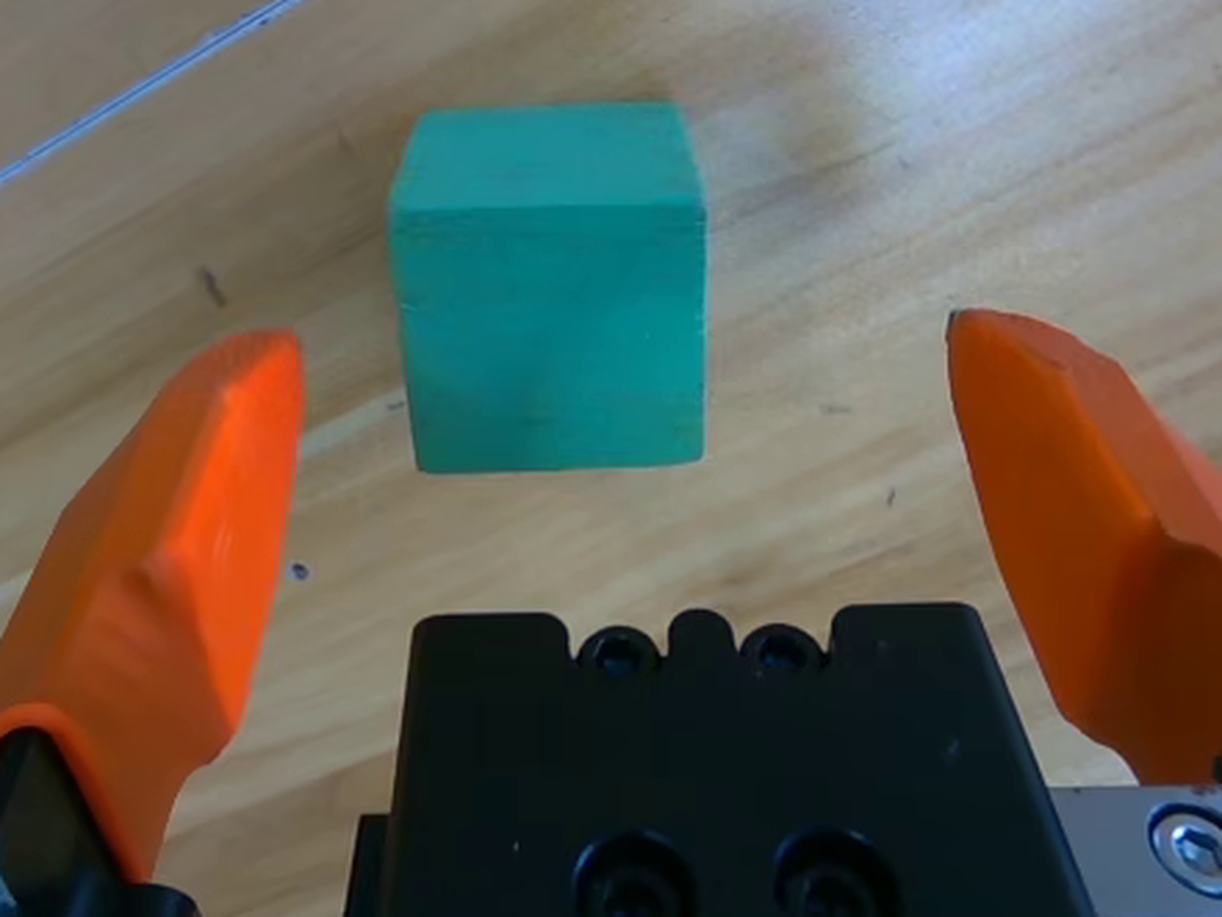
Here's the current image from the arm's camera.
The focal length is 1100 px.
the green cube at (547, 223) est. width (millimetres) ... 39
